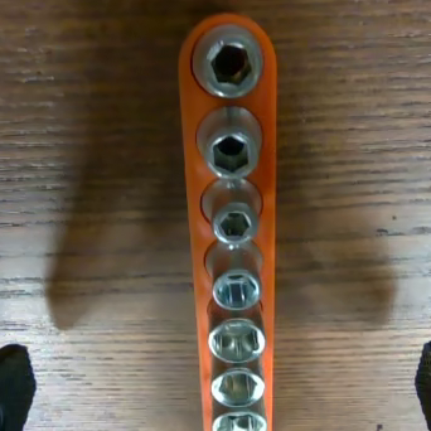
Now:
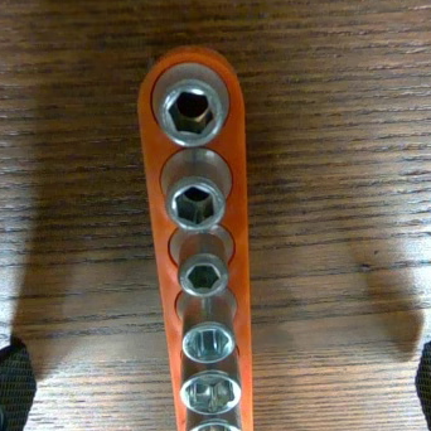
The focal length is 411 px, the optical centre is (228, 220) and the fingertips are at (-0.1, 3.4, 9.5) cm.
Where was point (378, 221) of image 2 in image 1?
[398, 186]
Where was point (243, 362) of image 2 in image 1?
[267, 316]
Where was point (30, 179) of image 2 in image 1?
[72, 139]
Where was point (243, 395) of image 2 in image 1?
[266, 346]
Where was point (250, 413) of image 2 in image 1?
[270, 370]
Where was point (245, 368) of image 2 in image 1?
[268, 322]
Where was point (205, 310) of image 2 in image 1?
[234, 258]
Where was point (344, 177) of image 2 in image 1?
[366, 142]
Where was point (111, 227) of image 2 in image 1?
[146, 188]
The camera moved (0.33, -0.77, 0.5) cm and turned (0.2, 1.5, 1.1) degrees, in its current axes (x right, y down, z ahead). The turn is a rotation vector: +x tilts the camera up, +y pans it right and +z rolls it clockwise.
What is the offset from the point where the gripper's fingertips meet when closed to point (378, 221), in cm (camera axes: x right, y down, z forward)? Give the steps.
Match in image 1: (398, 186)
Lens distortion: small
Corrected for the turn = (398, 186) rotated by (-0.2, -1.5, -1.1) degrees = (385, 185)
Shift in y = 185 − 221 = -36 px
Pixels from centre = 185 − 220 = -35 px
Depth = (focal length × move down − pixels from centre × move ahead) ÷ shift = (411 × (-0.77) − (-35) × 0.5) ÷ (-36) = (-316.47 − (-17.5)) ÷ (-36) = -298.97 ÷ (-36) = 8.3 cm
Right of the camera = (x − centre x) × depth ÷ focal length = (378 − 228) × 8.3 ÷ 411 = 3.0 cm
Down from the camera = (y − centre y) × depth ÷ focal length = (221 − 220) × 8.3 ÷ 411 = 0.0 cm
Offset = (right, down, depth) − fingertips = (3.0, 0.0, 8.3) − (-0.1, 3.4, 9.5) = (3.1, -3.4, -1.2) cm
If I closed now, would that point be between the fingertips? no
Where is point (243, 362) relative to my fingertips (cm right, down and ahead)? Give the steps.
Match in image 1: (267, 316)
Lens distortion: small
Corrected for the turn = (267, 316) rotated by (-0.2, -1.5, -1.1) degrees = (258, 317)
Shift in y = 317 − 362 = -45 px
Pixels from centre = 317 − 220 = 97 px
Depth = (focal length × move down − pixels from centre × move ahead) ÷ shift = (411 × (-0.77) − 97 × 0.5) ÷ (-45) = (-316.47 − 48.5) ÷ (-45) = -364.97 ÷ (-45) = 8.1 cm
Right of the camera = (x − centre x) × depth ÷ focal length = (243 − 228) × 8.1 ÷ 411 = 0.3 cm
Down from the camera = (y − centre y) × depth ÷ focal length = (362 − 220) × 8.1 ÷ 411 = 2.8 cm
Offset = (right, down, depth) − fingertips = (0.3, 2.8, 8.1) − (-0.1, 3.4, 9.5) = (0.4, -0.6, -1.4) cm
If I closed now, would that point be between the fingertips? maybe
